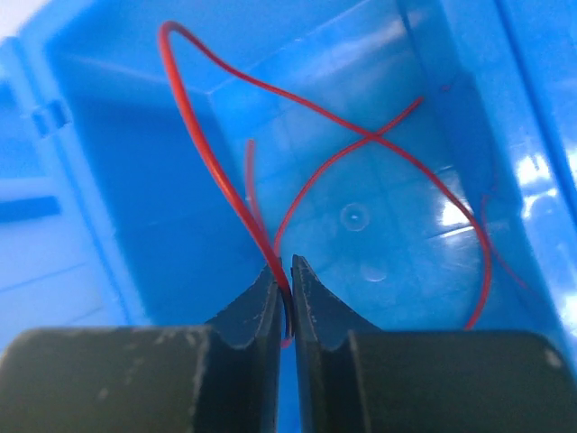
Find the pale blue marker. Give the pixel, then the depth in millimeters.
Pale blue marker not found
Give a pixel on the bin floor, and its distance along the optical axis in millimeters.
(108, 180), 142 mm
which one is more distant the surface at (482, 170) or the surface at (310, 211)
surface at (310, 211)
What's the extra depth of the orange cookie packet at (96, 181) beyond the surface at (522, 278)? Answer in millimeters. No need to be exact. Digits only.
No orange cookie packet in this image
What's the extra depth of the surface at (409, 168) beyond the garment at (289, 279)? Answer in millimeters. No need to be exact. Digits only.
Garment not found
